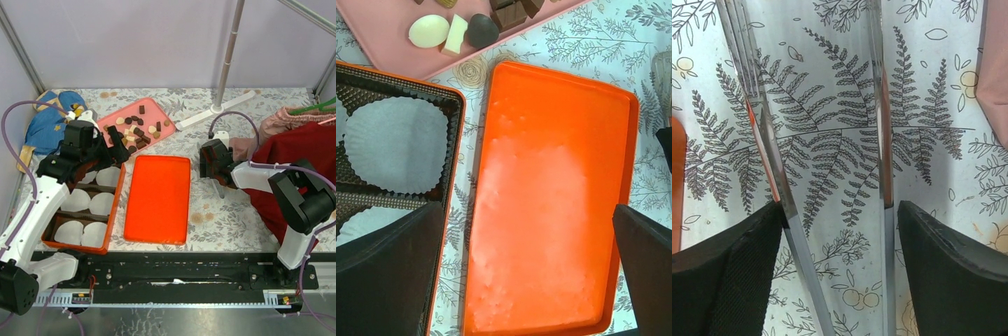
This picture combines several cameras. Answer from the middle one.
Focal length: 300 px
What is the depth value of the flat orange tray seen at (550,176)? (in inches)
14.4 inches.
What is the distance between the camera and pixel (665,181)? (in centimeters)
42.6 centimeters.
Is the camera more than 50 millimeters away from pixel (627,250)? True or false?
True.
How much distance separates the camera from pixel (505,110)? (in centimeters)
34.3 centimeters.
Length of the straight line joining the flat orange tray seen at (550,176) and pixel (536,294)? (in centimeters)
14.9 centimeters.
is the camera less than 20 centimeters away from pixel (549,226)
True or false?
False.
